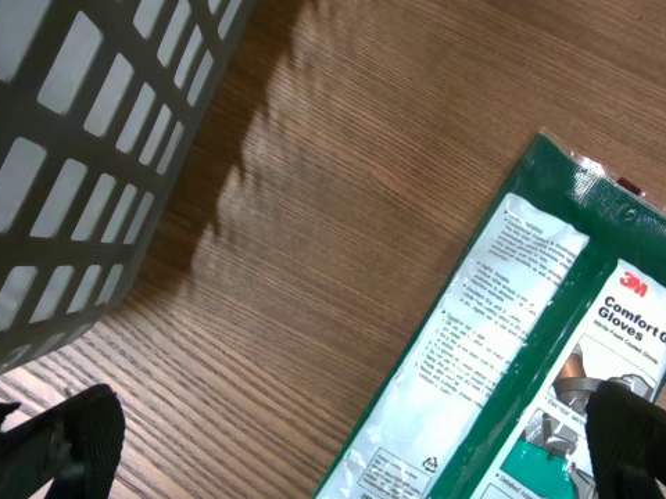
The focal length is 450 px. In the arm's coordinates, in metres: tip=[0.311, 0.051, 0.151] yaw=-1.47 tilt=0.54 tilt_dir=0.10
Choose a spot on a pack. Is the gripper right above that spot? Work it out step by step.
Pack: at (573, 307)
Going straight down, the gripper lands at: (355, 334)
Offset right in the picture ~ 0.118 m
Offset up in the picture ~ 0.018 m
Picture right, in the arm's axes = (cos(yaw), sin(yaw)) = (cos(-1.47), sin(-1.47)) = (0.101, -0.995)
Picture up, in the arm's axes = (-sin(yaw), cos(yaw)) = (0.995, 0.101)
Move = offset right * picture right + offset up * picture up = 0.118 * (0.101, -0.995) + 0.018 * (0.995, 0.101) = (0.030, -0.116) m
New position = tip + move = (0.311, 0.051) + (0.030, -0.116) = (0.341, -0.065) m
Distance to move = sqrt(0.030**2 + (-0.116)**2) = 0.120 m
Lined up (within 0.02 m)? 0.120 >= 0.02, so no
